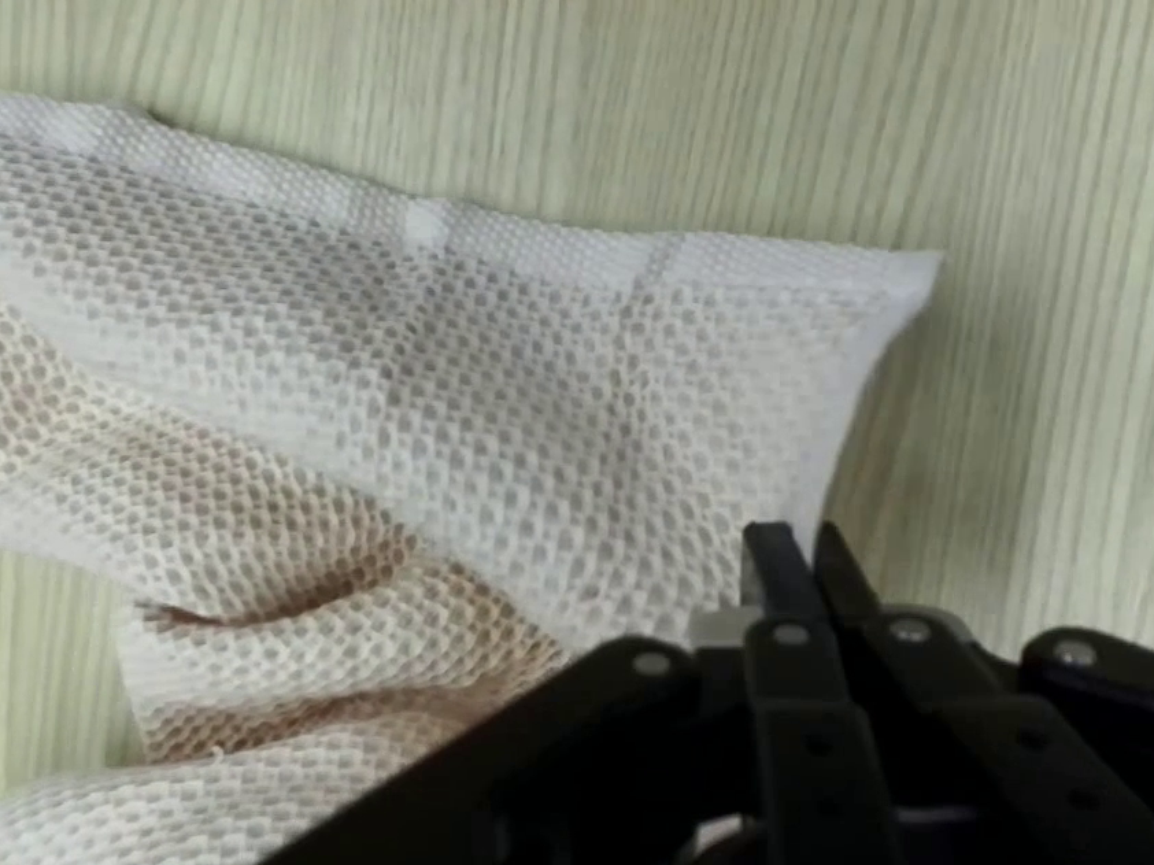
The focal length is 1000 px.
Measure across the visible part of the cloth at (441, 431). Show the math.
Actual span ≈ 23.1 cm
Edge pixels: (19, 549), (927, 297)
Span in pixels = sqrt((927 - 19)^2 + (549 - 297)^2) = 942 px
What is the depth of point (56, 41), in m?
0.279
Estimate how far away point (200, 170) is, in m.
0.257
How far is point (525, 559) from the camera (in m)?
0.208
